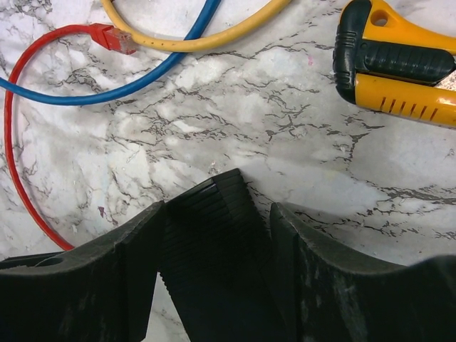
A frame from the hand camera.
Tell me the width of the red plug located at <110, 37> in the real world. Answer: 1.5 cm
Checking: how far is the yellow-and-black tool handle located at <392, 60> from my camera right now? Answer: 10.0 cm
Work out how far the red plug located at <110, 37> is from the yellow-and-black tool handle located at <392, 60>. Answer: 16.1 cm
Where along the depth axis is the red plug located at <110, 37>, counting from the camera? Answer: 17.6 cm
